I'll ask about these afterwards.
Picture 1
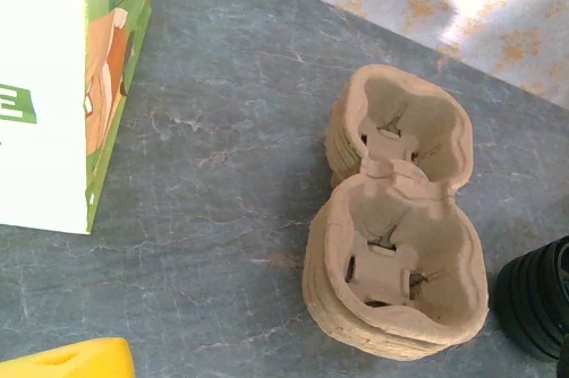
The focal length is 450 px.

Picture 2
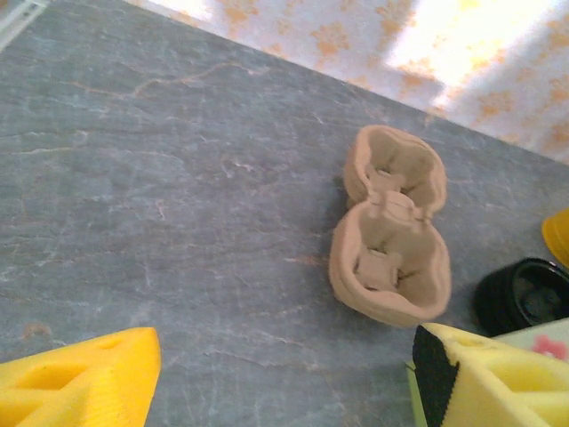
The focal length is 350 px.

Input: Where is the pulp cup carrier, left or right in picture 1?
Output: right
